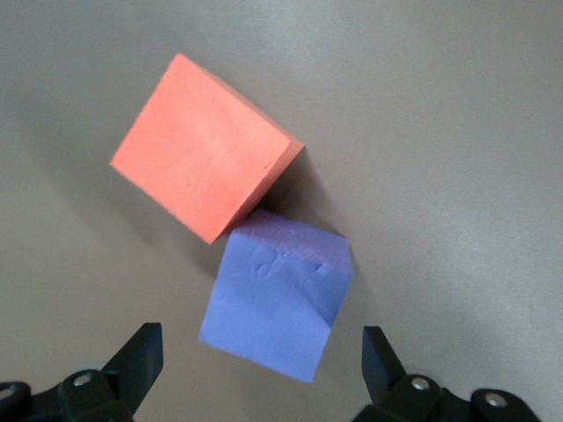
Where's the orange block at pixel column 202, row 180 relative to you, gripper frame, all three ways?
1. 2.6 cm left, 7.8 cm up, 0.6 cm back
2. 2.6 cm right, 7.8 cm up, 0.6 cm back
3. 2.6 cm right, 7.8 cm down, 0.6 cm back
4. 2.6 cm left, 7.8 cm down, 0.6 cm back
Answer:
1. 2.6 cm left, 7.8 cm up, 0.6 cm back
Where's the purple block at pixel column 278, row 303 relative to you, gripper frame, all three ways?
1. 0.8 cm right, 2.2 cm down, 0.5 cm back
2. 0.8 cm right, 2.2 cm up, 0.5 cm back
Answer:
2. 0.8 cm right, 2.2 cm up, 0.5 cm back
